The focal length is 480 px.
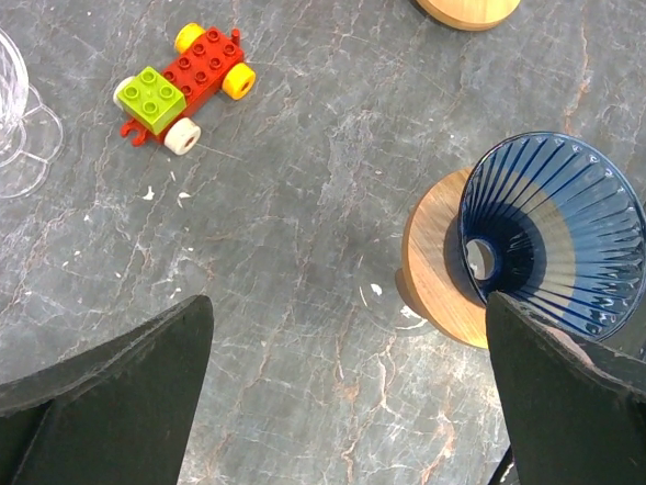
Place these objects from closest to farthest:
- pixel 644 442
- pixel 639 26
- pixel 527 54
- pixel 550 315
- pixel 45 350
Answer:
pixel 644 442 < pixel 550 315 < pixel 45 350 < pixel 527 54 < pixel 639 26

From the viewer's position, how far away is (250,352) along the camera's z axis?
14.11 inches

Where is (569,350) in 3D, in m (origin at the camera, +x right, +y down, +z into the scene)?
(0.050, 0.022, 0.093)

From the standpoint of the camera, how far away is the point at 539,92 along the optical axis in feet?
1.470

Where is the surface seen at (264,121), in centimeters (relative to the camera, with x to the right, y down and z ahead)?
(-4.7, -9.9, 39.4)

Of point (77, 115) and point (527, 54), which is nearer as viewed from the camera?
point (77, 115)

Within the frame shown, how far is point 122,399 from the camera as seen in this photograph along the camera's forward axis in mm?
93

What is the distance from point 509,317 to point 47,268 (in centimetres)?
33.1

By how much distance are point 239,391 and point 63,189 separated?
196 mm

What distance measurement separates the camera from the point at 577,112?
1.484 feet

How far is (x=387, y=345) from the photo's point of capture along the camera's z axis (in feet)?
1.238

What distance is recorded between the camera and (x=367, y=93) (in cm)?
41.5

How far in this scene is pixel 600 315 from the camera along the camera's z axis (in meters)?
0.205

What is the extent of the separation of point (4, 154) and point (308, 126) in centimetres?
22.4

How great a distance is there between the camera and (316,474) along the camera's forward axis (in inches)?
13.79

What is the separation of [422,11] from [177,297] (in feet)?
1.110

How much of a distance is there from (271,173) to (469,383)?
0.236m

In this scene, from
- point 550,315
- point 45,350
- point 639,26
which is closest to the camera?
point 550,315

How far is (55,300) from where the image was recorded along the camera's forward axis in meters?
0.343

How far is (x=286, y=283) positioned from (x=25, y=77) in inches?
8.40

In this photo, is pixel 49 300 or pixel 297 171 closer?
pixel 49 300

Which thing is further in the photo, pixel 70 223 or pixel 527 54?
pixel 527 54

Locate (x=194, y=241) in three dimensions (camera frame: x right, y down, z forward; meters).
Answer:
(-0.096, 0.000, 0.366)
